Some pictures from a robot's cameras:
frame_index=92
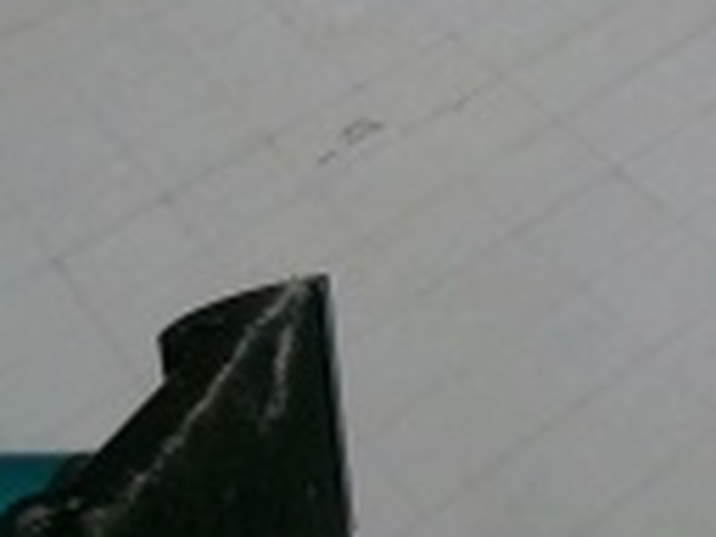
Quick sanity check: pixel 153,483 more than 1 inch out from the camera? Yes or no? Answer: yes
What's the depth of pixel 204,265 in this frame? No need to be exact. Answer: 10 inches
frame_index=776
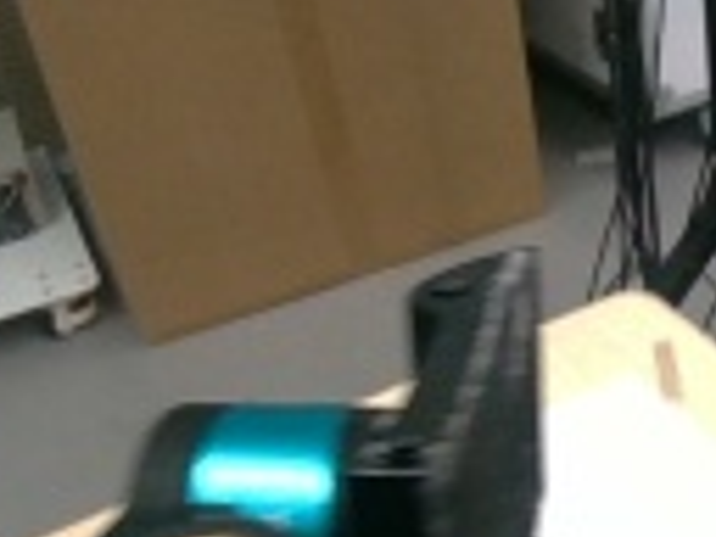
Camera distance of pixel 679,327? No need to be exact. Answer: 31 inches
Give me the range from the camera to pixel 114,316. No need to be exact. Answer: 87 inches
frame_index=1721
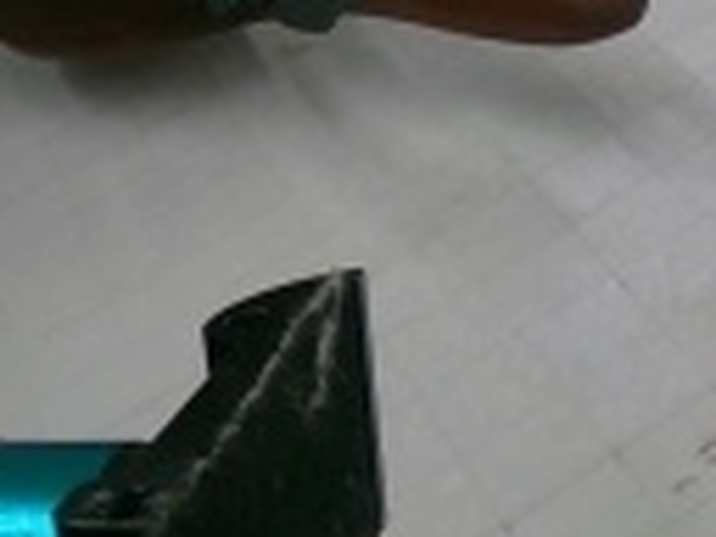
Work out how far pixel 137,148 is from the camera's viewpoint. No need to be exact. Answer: 14 inches
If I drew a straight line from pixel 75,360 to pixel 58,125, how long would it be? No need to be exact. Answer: 4 inches
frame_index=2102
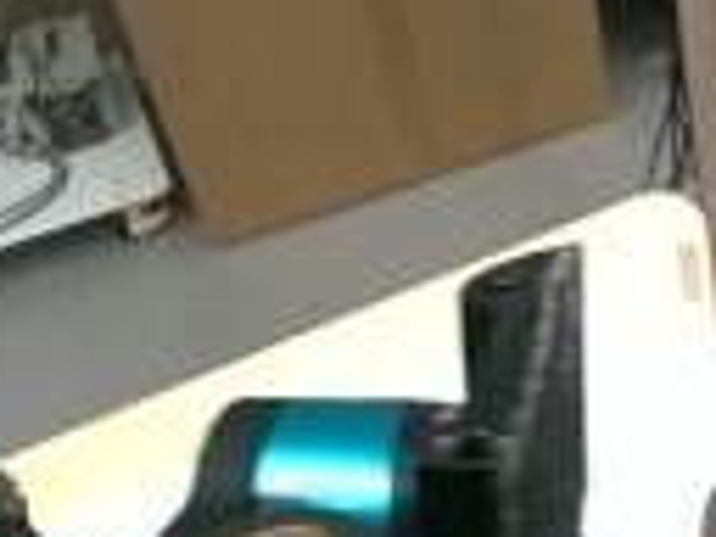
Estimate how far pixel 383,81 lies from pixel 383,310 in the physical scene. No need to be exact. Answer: 52 inches
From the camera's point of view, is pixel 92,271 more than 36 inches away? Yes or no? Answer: yes
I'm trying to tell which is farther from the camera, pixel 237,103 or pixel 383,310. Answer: pixel 237,103
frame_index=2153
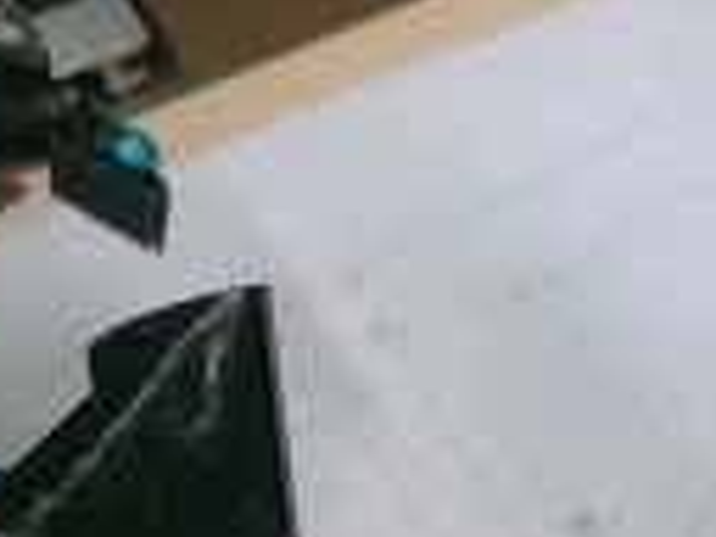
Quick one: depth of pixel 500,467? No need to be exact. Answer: 15 inches
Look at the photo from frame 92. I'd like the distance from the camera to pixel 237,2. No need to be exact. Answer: 12 inches
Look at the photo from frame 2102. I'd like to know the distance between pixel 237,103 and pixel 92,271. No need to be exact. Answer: 15 inches
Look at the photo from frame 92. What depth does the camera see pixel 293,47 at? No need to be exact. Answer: 11 inches
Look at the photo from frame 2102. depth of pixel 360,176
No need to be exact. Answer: 84 inches
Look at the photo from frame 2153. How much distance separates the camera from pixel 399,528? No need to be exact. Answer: 15 inches
